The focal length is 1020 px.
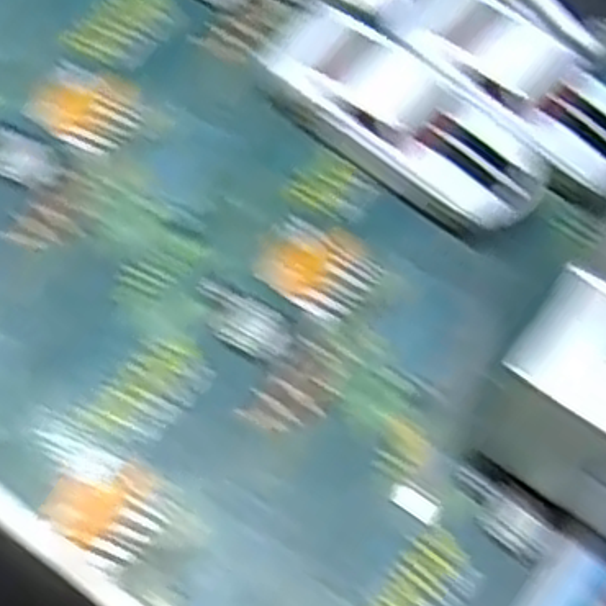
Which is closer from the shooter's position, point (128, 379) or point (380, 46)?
point (128, 379)

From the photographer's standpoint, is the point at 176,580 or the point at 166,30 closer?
the point at 176,580

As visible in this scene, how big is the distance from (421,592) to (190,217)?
0.199 meters

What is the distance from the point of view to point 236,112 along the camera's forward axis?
50.1 centimetres

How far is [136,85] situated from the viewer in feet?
1.676

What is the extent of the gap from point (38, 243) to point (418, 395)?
7.34 inches

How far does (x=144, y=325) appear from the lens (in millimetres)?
445

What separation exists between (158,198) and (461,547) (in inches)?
8.29

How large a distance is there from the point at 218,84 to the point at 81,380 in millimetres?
168

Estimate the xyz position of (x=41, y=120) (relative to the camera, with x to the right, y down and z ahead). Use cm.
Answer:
(-12.6, -8.8, 48.7)

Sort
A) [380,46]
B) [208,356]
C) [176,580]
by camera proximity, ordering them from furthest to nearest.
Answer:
[380,46], [208,356], [176,580]

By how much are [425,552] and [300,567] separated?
0.051m

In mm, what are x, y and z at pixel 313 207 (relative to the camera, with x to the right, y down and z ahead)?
(5, -45, 481)

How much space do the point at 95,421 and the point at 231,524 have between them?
0.072 meters

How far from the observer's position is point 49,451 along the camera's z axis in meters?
0.417

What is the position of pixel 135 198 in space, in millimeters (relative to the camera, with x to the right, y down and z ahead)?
(-80, -49, 480)

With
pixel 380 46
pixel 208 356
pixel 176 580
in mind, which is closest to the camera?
pixel 176 580

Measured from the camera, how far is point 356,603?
0.400 m

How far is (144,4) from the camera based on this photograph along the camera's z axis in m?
0.527

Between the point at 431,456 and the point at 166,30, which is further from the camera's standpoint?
the point at 166,30

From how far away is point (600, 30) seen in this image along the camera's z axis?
1.605 ft

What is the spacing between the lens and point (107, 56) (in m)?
0.514

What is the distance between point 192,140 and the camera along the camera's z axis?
1.629ft
